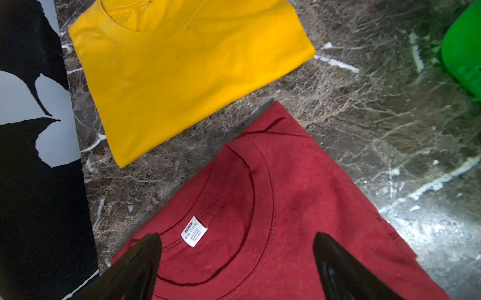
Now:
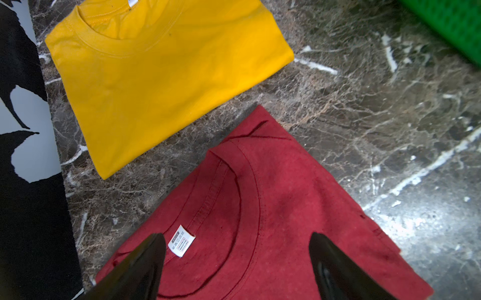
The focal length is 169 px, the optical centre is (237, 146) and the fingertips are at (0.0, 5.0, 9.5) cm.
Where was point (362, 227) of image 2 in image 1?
[378, 230]
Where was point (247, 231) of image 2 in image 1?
[260, 226]
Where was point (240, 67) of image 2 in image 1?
[259, 62]
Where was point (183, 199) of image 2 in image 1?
[197, 191]
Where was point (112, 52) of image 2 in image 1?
[132, 44]
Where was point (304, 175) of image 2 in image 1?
[320, 173]
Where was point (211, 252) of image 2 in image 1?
[223, 244]
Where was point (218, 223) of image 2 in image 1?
[231, 216]
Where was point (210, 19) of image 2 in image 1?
[231, 12]
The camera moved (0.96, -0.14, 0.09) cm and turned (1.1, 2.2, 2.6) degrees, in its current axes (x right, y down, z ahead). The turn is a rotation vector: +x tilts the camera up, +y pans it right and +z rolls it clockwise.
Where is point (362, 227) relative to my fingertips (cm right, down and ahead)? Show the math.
Match in image 1: (378, 230)
Lens distortion: small
Without the rotation = (378, 230) rotated by (-1.1, -2.2, -2.6) degrees = (372, 225)
Shift in x = 372 - 362 = 10 px
Pixels from centre = 372 - 237 = 135 px
Depth = (focal length * move right - pixels from centre * move ahead) / shift = (169 * 0.96 - 135 * 0.09) / 10 = (162.24 - 12.15) / 10 = 150.09 / 10 = 15.0 cm
Right of the camera: about 11.1 cm
Down from the camera: about 6.8 cm
Offset = (right, down, depth) - fingertips = (11.1, 6.8, 15.0) - (0.0, 5.0, 9.5) = (11.1, 1.8, 5.5) cm
Between the fingers? no
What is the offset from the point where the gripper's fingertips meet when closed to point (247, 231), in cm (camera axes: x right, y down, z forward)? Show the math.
Match in image 1: (260, 226)
Lens distortion: small
Without the rotation = (260, 226) rotated by (-1.1, -2.2, -2.6) degrees = (257, 229)
Shift in x = 257 - 247 = 10 px
Pixels from centre = 257 - 237 = 20 px
Depth = (focal length * move right - pixels from centre * move ahead) / shift = (169 * 0.96 - 20 * 0.09) / 10 = (162.24 - 1.8) / 10 = 160.44 / 10 = 16.0 cm
Right of the camera: about 0.9 cm
Down from the camera: about 7.6 cm
Offset = (right, down, depth) - fingertips = (0.9, 7.6, 16.0) - (0.0, 5.0, 9.5) = (0.9, 2.6, 6.5) cm
Between the fingers? no
